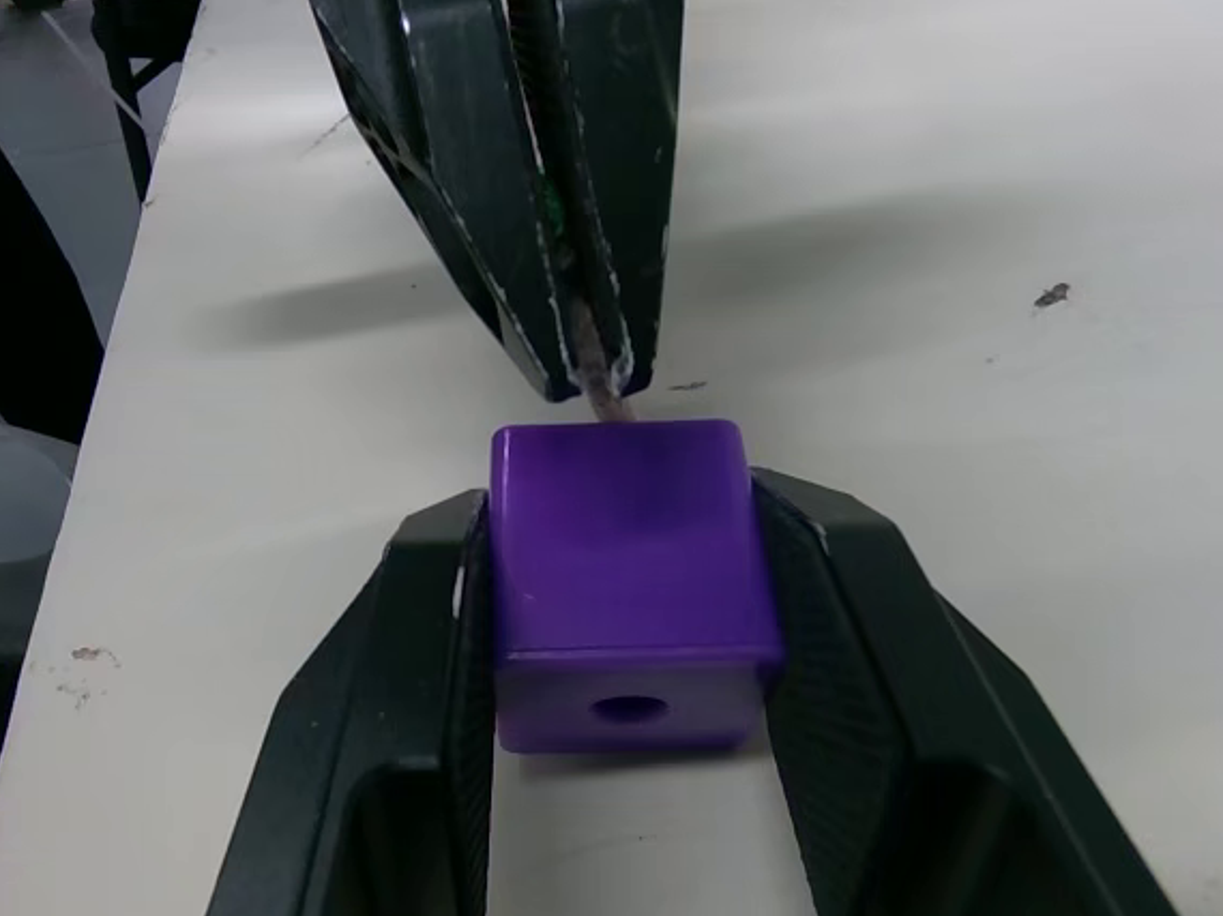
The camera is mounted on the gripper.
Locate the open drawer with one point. not in frame
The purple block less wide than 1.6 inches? yes
